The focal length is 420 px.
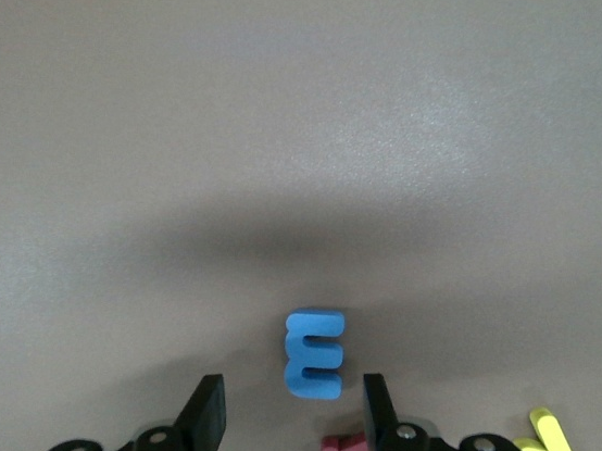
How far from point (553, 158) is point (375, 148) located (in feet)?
0.232

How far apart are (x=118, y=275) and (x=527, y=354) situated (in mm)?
177

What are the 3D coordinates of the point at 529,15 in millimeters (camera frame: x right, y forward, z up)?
(89, 160, 81)

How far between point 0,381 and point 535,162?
252 millimetres

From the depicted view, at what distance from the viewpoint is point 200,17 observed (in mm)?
174

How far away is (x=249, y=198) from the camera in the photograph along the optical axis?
0.580ft

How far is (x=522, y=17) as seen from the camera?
0.526ft

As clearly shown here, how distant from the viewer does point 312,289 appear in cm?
17.6

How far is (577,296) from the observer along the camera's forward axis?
0.540ft

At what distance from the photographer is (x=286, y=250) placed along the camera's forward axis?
0.579 feet

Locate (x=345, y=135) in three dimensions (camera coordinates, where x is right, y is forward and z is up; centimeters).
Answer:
(1.8, 17.1, 3.6)

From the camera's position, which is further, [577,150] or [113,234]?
[113,234]

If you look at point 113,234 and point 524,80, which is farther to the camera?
point 113,234

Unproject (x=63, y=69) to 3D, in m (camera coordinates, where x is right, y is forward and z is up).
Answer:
(-0.099, 0.181, 0.065)

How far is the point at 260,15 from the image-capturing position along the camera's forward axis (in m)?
0.171

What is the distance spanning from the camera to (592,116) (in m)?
0.160

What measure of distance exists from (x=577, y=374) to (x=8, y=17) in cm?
28.0

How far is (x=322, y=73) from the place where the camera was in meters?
0.170

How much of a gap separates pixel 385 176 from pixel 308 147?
0.110 feet

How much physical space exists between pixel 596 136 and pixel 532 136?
2.4 centimetres
